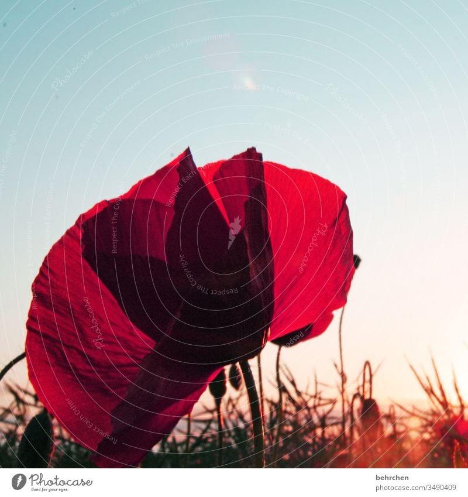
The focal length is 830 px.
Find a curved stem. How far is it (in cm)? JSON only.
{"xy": [254, 414], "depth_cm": 18.0}
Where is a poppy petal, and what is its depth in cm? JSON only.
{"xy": [306, 248], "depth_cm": 18.2}
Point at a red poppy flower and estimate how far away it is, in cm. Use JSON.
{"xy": [181, 293], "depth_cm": 18.7}
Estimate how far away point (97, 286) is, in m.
0.18
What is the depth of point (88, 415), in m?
0.18
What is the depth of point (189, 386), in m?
0.18
